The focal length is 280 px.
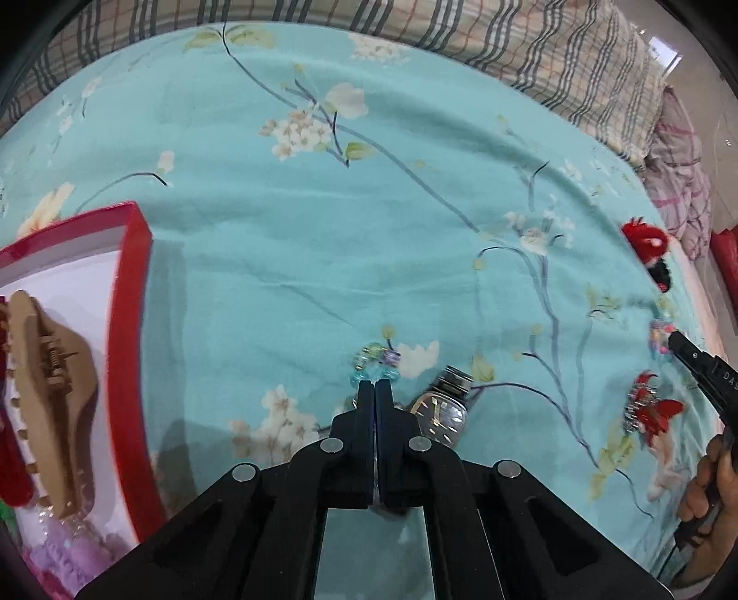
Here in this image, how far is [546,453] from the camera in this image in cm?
15.4

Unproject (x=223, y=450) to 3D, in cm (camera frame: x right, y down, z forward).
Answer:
(-7.4, 6.8, 11.6)

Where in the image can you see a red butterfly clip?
(651, 411)

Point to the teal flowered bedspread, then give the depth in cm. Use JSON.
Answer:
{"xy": [286, 259], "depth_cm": 15.0}

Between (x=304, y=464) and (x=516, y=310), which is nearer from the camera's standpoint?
(x=304, y=464)

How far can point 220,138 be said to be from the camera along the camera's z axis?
15.0 cm

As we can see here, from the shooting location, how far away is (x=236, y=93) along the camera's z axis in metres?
0.155

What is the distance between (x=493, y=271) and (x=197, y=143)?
226 mm

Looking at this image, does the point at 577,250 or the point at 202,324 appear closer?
the point at 202,324

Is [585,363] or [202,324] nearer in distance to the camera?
[202,324]

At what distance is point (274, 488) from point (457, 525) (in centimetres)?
4.8

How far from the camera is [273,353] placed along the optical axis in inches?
5.40

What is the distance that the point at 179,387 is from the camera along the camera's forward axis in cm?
11.8

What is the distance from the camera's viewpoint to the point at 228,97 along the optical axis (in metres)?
0.153

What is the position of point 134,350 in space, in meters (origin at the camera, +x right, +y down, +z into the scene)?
(-0.119, 0.018, 0.105)

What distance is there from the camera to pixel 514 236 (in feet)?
0.637

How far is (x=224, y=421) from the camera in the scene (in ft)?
0.397

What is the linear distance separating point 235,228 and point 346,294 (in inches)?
2.98

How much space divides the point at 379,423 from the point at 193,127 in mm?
225

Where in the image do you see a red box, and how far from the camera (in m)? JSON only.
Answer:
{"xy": [132, 333], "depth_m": 0.104}

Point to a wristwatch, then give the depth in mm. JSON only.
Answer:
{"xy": [442, 411], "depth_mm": 142}
